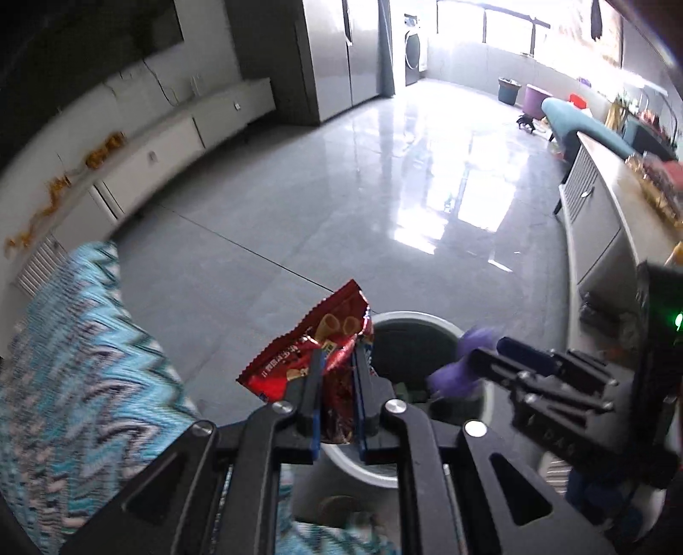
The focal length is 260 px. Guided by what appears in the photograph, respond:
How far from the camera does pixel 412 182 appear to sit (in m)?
0.997

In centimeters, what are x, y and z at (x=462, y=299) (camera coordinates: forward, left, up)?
(66.9, -34.2, -3.4)

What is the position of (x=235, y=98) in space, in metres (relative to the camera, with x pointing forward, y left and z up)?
(1.109, 0.576, 1.063)

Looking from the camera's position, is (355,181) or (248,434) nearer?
(248,434)

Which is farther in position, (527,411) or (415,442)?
(527,411)

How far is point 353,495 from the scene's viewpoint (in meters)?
0.415

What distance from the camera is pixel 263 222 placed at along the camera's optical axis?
3.005 ft

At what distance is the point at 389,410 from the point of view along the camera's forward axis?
77 millimetres

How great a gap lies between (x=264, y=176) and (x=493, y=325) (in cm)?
109.6

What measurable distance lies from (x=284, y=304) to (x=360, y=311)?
0.595 metres

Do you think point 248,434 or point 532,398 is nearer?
point 248,434

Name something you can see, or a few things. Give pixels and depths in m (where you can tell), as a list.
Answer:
- red snack bag (312, 342)
- purple wrapper (457, 376): 0.163 m
- bin (427, 320): 0.360 m
- blue zigzag-patterned cloth (86, 342)

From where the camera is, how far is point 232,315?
700 mm

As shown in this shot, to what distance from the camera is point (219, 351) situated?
63.7 centimetres

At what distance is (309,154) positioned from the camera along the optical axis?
3.919 feet

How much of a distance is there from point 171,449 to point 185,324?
763 mm

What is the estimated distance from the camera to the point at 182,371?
0.607 metres

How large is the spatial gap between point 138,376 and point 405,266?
27.72 inches
